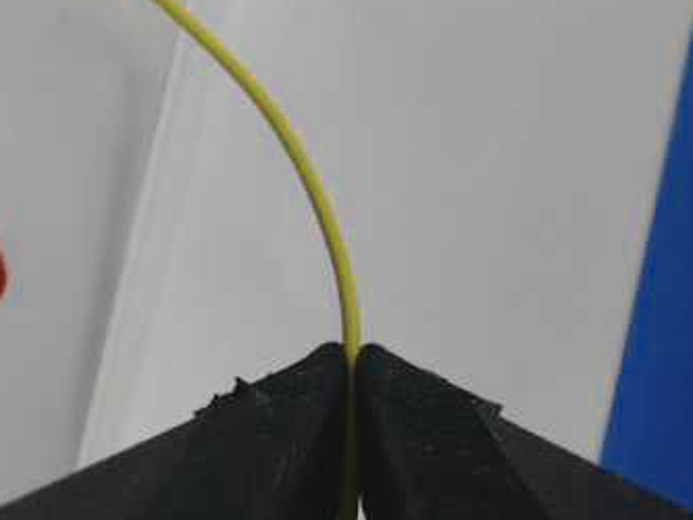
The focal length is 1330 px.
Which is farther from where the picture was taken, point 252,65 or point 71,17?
point 252,65

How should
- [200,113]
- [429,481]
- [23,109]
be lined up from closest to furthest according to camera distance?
[429,481]
[23,109]
[200,113]

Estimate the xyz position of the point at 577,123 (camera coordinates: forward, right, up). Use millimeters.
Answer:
(239, 41, 24)

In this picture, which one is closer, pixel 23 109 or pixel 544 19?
pixel 23 109

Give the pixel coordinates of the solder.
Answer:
[284,132]

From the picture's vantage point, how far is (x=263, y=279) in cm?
23.1

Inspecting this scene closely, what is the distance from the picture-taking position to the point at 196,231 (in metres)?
0.230

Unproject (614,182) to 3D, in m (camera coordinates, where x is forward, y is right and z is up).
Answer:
(0.240, 0.048, 0.014)

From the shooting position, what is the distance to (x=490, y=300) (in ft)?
0.773

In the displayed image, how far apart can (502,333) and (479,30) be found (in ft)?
0.178

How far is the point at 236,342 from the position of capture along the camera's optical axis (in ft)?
0.755

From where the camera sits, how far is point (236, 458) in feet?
0.335

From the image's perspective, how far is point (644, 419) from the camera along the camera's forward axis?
24.2 cm

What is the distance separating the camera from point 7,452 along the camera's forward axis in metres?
0.205

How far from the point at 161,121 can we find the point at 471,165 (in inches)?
2.29

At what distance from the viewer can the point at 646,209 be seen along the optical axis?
0.240 m

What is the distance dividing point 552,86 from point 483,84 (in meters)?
0.012

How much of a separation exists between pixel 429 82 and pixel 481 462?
0.140m
